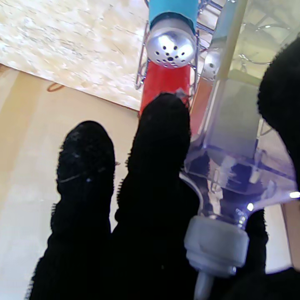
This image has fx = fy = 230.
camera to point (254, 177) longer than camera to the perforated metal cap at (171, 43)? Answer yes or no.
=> No
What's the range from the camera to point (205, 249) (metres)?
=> About 0.078 metres.
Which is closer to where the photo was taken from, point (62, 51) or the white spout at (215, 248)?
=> The white spout at (215, 248) is the nearer one.
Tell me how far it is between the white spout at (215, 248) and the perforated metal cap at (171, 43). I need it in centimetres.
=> roughly 13.9 centimetres
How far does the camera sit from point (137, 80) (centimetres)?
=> The depth is 37.6 centimetres.
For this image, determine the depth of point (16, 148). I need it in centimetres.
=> The depth is 35.3 centimetres.
